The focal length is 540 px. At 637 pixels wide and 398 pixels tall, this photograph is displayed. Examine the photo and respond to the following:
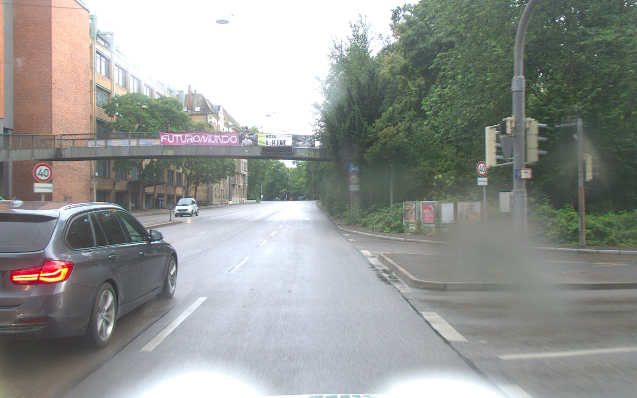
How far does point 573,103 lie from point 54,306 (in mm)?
23032

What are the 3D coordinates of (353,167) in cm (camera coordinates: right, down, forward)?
(178, -157, 3161)

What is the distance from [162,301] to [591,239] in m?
17.1

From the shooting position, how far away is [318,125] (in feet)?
136

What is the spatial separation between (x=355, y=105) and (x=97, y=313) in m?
28.8

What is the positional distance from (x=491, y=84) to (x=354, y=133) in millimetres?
8883

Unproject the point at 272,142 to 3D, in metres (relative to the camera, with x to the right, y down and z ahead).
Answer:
(-4.04, -4.04, 42.32)

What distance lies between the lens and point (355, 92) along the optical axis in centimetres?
3243

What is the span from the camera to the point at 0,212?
13.9 ft

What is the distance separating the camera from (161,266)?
7.50 m

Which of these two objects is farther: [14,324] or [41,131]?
[41,131]

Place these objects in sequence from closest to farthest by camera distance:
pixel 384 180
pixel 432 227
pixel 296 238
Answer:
pixel 296 238
pixel 432 227
pixel 384 180

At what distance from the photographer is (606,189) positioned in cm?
2684

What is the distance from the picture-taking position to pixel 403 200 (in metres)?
29.6

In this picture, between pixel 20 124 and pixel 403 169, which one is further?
pixel 20 124

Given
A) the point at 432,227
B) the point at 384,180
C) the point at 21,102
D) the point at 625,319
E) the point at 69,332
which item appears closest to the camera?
the point at 69,332

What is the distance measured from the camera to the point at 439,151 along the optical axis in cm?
3183

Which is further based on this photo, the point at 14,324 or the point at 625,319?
the point at 625,319

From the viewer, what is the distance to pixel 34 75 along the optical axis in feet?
147

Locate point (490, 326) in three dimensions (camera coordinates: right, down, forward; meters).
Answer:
(2.15, 1.60, 6.89)

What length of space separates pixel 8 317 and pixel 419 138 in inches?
1178

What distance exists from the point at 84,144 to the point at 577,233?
44.8 meters

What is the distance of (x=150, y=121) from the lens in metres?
65.1
